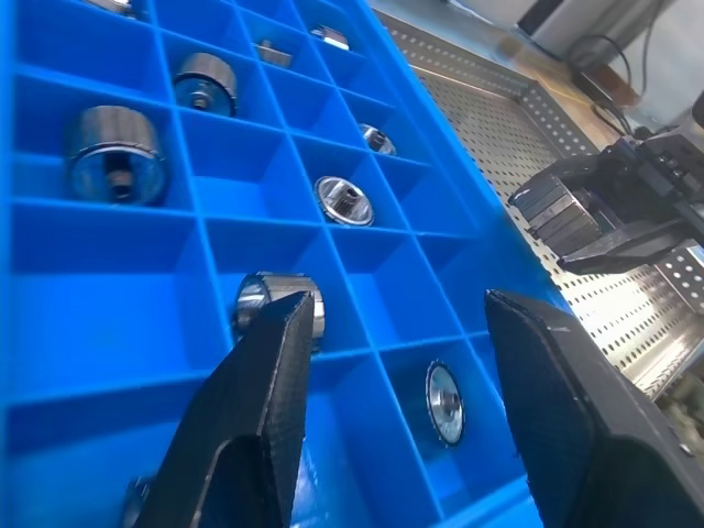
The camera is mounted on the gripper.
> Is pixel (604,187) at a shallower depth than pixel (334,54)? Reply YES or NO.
YES
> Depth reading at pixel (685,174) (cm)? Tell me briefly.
Somewhere near 21.0 cm.
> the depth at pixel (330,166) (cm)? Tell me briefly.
The camera is 22.4 cm from pixel (330,166).
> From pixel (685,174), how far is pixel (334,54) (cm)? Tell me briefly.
Approximately 21.4 cm.
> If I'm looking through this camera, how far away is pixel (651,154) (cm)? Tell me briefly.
21.4 cm from the camera.
